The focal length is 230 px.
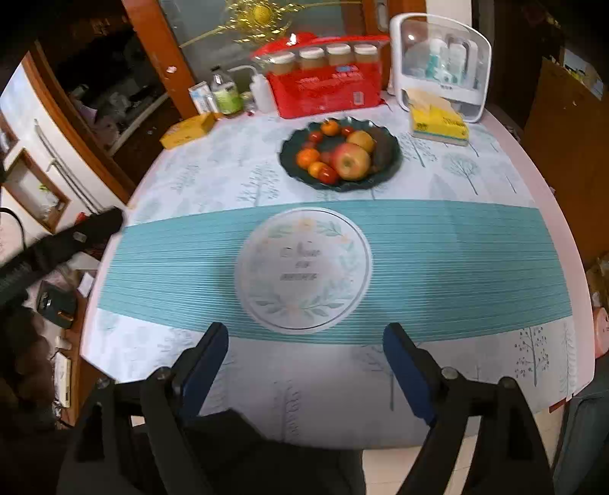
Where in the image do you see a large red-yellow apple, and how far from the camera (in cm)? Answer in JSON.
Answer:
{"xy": [349, 161], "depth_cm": 35.2}

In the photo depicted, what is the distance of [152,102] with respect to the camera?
1.25 m

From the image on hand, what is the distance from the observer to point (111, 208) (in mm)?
108

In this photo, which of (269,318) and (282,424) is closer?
(282,424)

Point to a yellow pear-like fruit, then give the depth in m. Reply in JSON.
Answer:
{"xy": [361, 139], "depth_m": 0.375}

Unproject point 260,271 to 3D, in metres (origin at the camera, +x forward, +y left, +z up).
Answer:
(0.347, 0.067, -0.014)

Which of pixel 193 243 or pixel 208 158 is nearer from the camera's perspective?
pixel 193 243

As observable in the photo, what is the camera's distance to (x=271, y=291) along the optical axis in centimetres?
32.8

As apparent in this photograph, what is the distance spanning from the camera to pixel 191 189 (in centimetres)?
48.9

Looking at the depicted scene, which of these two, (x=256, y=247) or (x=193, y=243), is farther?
(x=193, y=243)

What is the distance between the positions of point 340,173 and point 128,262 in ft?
1.62

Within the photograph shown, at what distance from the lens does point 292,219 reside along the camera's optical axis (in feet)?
1.25

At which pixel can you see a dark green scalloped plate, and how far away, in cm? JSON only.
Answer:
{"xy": [396, 157], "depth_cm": 37.2}

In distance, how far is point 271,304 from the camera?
1.045 ft

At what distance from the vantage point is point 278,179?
1.427ft

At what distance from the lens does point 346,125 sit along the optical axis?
465 millimetres

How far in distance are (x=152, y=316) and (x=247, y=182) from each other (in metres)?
0.32

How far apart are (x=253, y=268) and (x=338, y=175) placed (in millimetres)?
210

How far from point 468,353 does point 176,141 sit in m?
0.93

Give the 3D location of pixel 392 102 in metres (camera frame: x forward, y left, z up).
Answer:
(0.529, -0.256, 0.465)

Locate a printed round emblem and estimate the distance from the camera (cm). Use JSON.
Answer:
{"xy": [302, 269], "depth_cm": 33.5}
